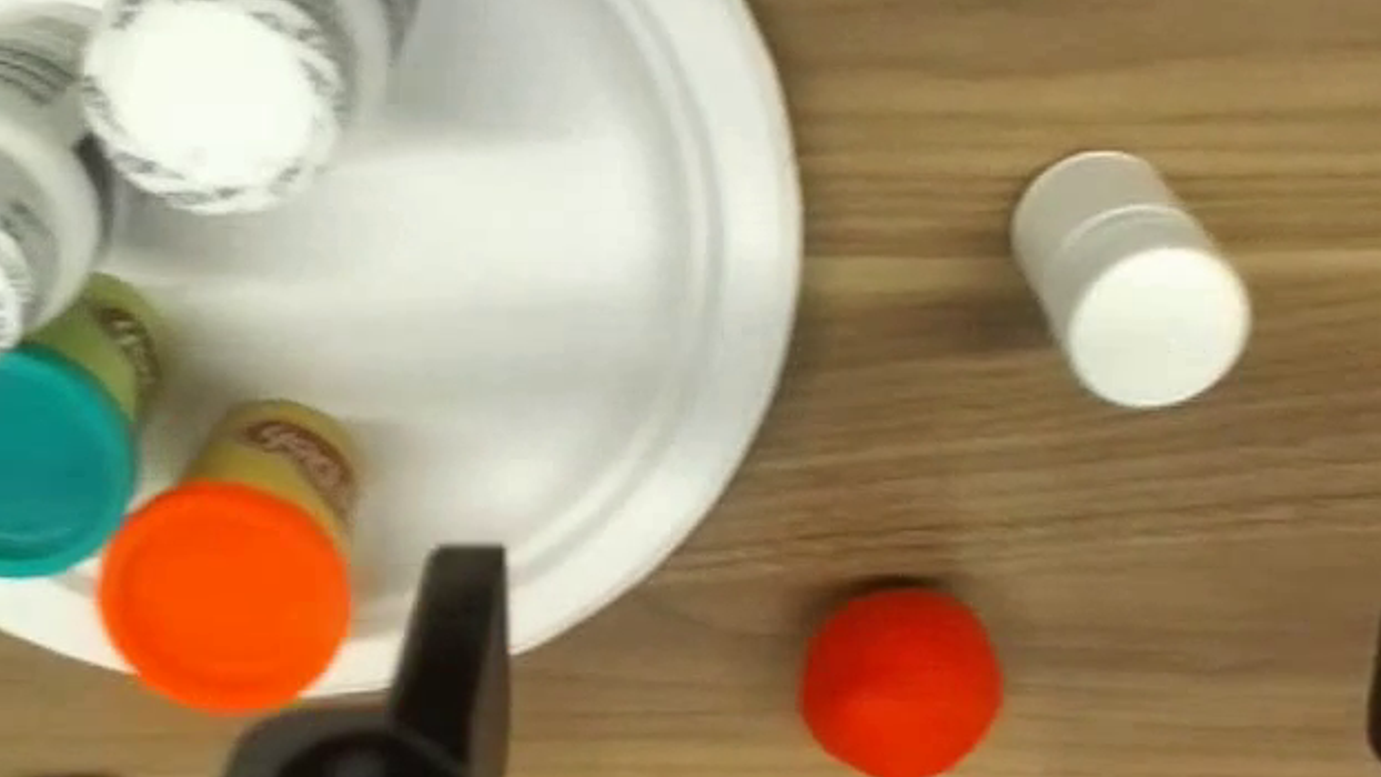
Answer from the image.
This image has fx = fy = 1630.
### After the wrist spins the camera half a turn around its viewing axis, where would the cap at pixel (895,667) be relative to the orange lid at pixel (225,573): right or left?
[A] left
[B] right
[A] left

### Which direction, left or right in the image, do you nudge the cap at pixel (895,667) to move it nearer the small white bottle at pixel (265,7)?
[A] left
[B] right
[A] left

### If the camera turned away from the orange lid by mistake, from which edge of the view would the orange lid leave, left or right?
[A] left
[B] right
[A] left

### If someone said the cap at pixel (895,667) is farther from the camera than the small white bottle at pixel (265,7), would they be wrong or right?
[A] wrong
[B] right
[B] right

